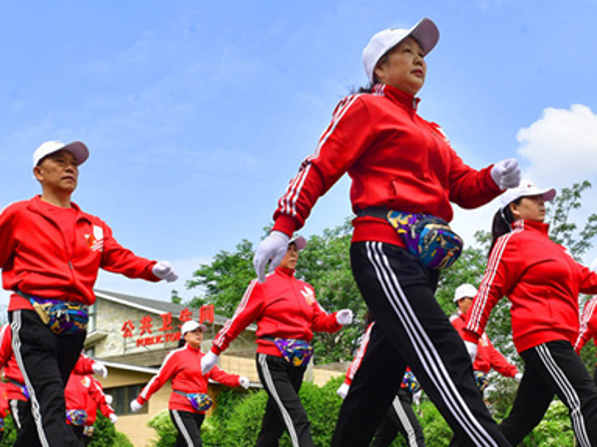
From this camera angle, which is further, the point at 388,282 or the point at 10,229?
the point at 10,229

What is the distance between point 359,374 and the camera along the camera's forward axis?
189 inches

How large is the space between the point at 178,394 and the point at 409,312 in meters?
7.34

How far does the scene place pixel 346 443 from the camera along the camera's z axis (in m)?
4.90

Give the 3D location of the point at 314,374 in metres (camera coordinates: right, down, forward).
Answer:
(0.56, 5.39, 33.07)

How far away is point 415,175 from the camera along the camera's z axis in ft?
15.4

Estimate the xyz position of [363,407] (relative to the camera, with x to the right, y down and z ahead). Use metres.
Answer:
(0.34, 0.95, 4.80)

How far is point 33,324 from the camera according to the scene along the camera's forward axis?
18.5 feet

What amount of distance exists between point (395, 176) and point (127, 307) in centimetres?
4267

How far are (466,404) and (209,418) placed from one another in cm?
2212

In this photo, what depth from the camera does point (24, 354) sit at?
560 centimetres

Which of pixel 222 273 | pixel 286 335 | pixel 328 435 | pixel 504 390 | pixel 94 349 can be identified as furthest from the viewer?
pixel 222 273

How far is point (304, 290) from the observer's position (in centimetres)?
911

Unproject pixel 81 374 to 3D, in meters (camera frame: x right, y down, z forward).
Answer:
(-2.78, 1.94, 11.77)

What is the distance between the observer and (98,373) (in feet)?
38.4

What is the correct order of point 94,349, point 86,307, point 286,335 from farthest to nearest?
1. point 94,349
2. point 286,335
3. point 86,307

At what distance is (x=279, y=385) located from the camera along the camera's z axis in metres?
8.33

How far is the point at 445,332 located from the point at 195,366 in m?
7.58

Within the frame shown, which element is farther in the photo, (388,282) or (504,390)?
(504,390)

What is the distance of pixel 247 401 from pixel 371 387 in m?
18.2

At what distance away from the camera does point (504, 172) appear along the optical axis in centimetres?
482

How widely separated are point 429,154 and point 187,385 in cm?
717

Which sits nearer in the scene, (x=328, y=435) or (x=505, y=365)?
(x=505, y=365)
